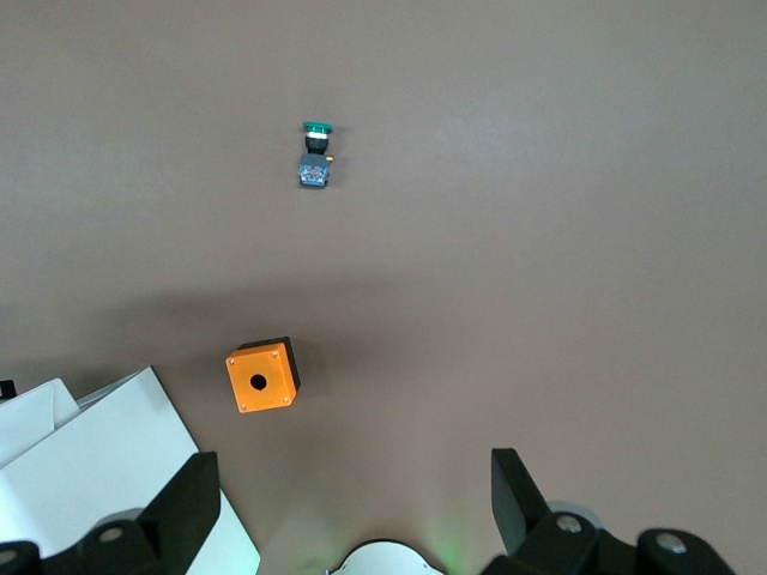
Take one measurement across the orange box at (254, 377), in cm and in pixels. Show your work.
True span ≈ 8.6 cm
Endpoints: (231, 383), (296, 368)
Span in the image = sqrt((296 - 231)^2 + (383 - 368)^2) = 67 px
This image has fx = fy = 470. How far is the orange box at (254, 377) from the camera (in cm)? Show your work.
Depth = focal length * true span / span in the image = 470 * 8.6 / 67 = 60.3 cm
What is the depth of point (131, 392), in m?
0.608
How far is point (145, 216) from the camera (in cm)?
63.6
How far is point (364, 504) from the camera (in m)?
0.712
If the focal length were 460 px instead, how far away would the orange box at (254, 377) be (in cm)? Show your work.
Depth = focal length * true span / span in the image = 460 * 8.6 / 67 = 59.0 cm
